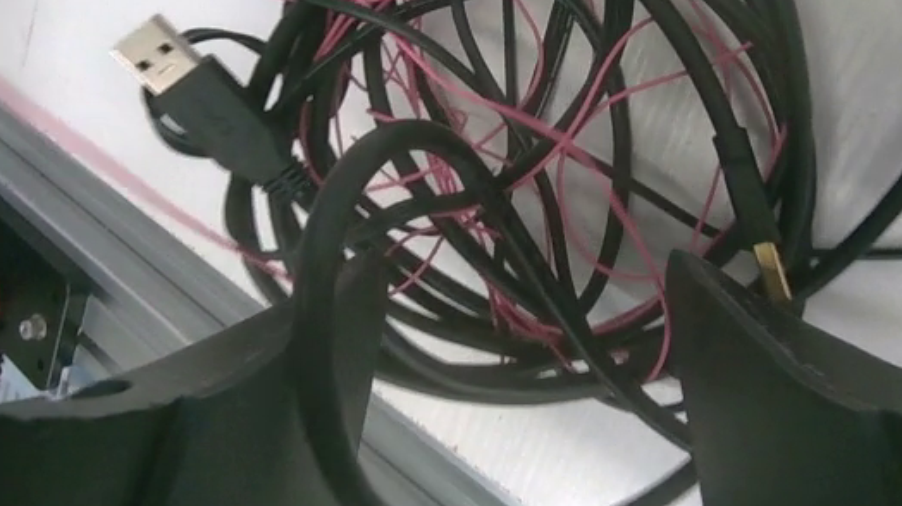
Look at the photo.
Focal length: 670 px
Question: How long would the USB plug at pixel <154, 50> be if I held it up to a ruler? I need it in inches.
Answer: around 2.1 in

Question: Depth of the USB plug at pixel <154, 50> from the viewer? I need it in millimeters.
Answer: around 153 mm

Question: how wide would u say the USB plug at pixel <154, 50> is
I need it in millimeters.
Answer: around 17 mm

